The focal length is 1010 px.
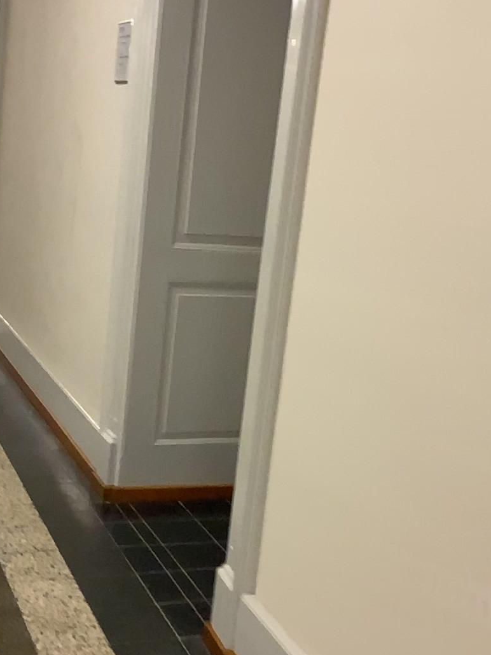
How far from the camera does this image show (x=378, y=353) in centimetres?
213

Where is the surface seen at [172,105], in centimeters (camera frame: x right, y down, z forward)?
(-25, -76, 348)

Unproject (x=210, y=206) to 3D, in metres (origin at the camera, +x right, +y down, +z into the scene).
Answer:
(-0.12, -0.44, 3.63)

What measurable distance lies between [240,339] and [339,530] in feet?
5.46

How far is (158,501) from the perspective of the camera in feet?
12.3

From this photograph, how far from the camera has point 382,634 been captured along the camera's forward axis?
207 centimetres

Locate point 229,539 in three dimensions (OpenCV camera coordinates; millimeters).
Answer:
(-42, 573, 2724)

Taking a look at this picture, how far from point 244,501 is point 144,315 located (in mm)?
1085

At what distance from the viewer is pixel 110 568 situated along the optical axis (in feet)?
10.3

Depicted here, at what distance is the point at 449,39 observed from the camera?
192 cm

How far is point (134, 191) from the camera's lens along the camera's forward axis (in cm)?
349

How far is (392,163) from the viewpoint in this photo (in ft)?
6.90

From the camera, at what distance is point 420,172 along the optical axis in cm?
200

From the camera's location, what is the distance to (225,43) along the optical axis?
351 centimetres
